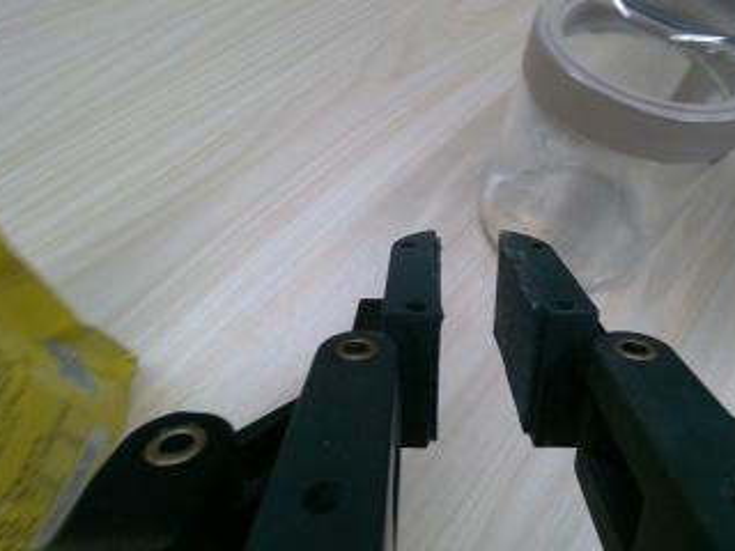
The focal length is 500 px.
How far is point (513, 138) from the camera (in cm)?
20.5
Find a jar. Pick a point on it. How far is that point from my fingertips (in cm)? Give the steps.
Where the fingertips would meet: at (476, 309), depth: about 11.4 cm
Jar: at (655, 74), depth: about 16.6 cm
Ahead = object depth - fingertip depth = 16.6 - 11.4 = 5.2 cm
Right of the fingertips: about 6.5 cm
Down from the fingertips: about -7.5 cm
Straight-line distance = sqrt(ahead^2 + right^2 + down^2) = sqrt(5.2^2 + 6.5^2 + (-7.5)^2) = 11.2 cm
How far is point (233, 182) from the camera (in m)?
0.231
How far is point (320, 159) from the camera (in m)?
0.245
